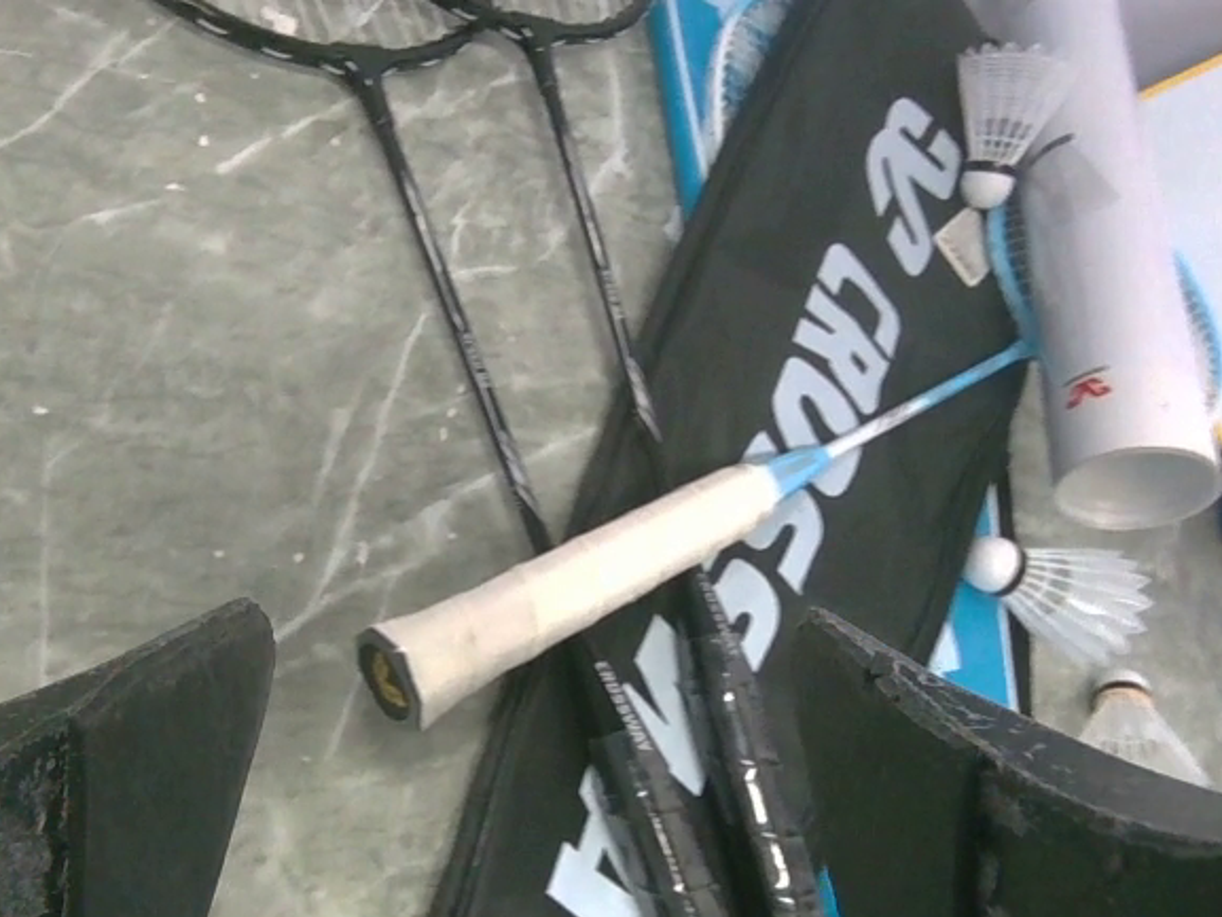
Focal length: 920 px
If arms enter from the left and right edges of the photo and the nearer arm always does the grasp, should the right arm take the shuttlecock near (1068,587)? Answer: yes
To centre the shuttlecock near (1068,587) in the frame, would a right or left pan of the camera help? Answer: right
